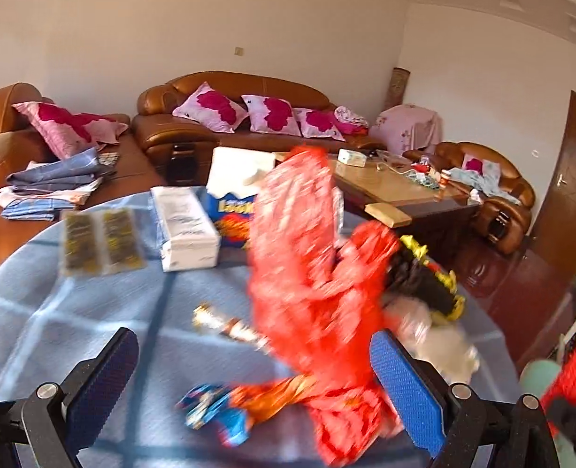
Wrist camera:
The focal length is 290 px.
Question: Judge whether the point at (112, 71) lies more than 3 metres away from the camera.
A: Yes B: No
Answer: B

Question: how much farther is the point at (429, 68) compared to the point at (485, 242)
A: 1.0 metres B: 0.6 metres
Answer: A

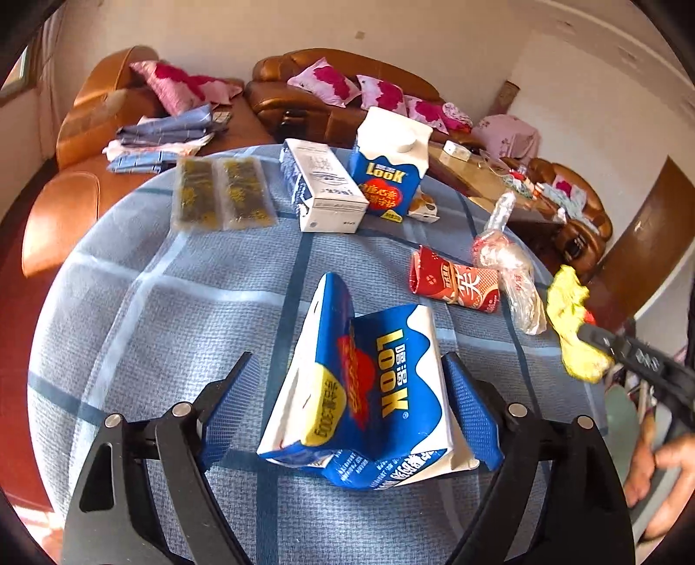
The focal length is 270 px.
Question: Judge whether the point at (384, 324) lies more than 0.05 metres away from the camera.
A: Yes B: No
Answer: A

Question: how much farther is the point at (489, 84) compared to the point at (367, 243)
A: 6.7 metres B: 2.4 metres C: 4.0 metres
Answer: B

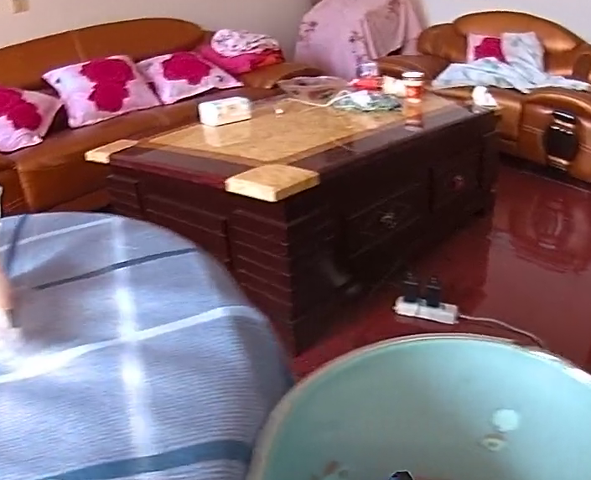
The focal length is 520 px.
Question: Judge whether the point at (152, 131) lies more than 4.4 metres away from the camera.
A: Yes B: No
Answer: B

Question: how much farther is the point at (459, 183) compared to the point at (427, 432)
A: 1.4 metres B: 0.6 metres
Answer: A

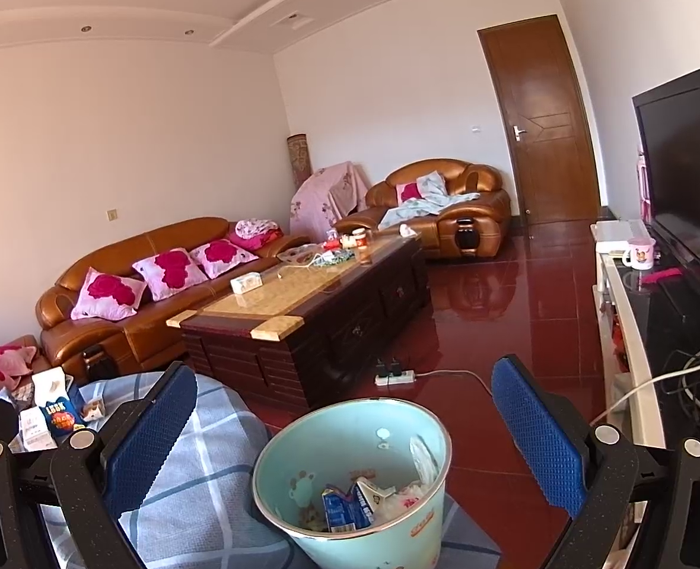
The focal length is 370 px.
Question: Judge whether the point at (307, 104) lies more than 2 metres away from the camera.
A: Yes B: No
Answer: A

Question: how much farther is the point at (416, 126) compared to the point at (292, 268)
A: 3.4 metres B: 1.7 metres C: 2.4 metres
Answer: B

